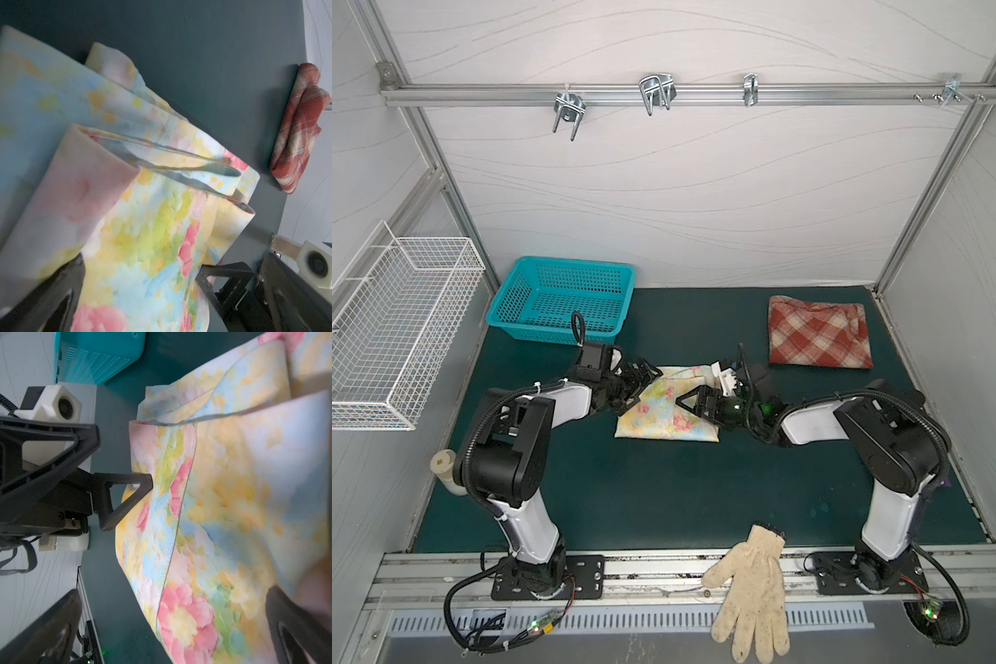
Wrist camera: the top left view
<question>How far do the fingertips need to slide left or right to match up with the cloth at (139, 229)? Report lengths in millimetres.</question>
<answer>19 millimetres left</answer>
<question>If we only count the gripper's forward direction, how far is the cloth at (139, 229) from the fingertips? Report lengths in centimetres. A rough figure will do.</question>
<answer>2 centimetres</answer>
